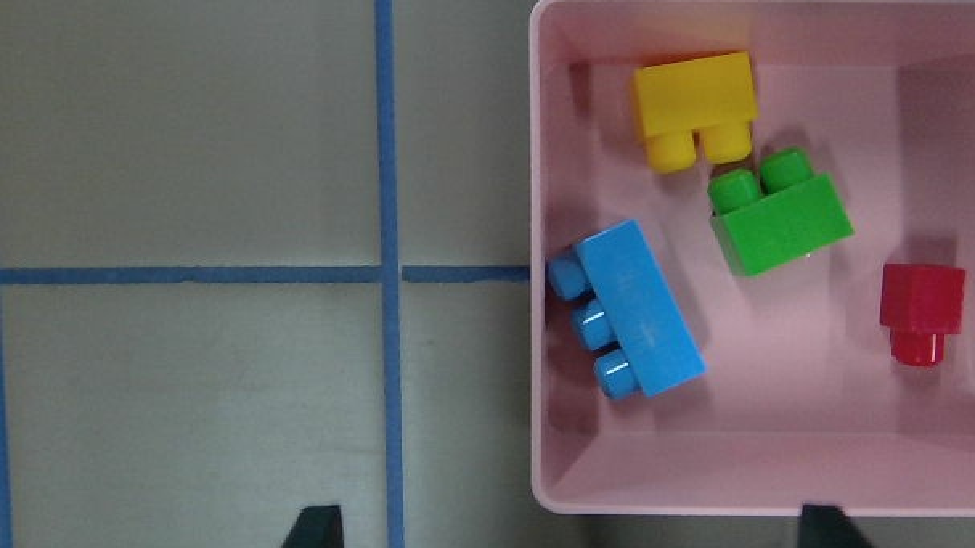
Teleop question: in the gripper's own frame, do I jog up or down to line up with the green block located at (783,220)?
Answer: up
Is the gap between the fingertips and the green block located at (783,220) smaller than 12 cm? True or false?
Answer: False.
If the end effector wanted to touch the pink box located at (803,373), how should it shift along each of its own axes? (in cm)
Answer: right by 15.6, down by 5.0, forward by 28.2
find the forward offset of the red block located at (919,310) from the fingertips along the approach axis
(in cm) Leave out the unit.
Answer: 25.2
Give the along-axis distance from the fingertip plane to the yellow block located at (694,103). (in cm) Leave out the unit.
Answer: 26.0
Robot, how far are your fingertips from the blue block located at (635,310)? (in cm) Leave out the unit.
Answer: 25.6
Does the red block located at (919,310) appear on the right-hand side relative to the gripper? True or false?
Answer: True.
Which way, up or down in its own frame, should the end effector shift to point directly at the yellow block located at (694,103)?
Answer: up
